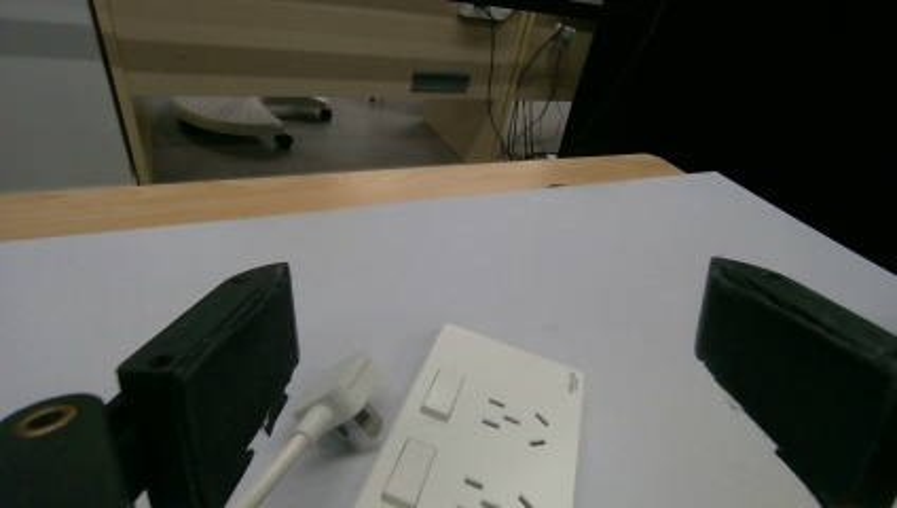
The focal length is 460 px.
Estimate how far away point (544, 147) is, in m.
1.90
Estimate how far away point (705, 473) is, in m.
0.25
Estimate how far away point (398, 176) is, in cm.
48.9
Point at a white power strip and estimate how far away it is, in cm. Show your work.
Pixel: (481, 447)
Opposite edges: (398, 415), (579, 431)
Apparent span = √((579 - 398)² + (431 - 415)²) = 182 px
Physical span ≈ 8.9 cm
Depth = focal length × physical span / apparent span = 460 × 8.9 / 182 = 22.5 cm
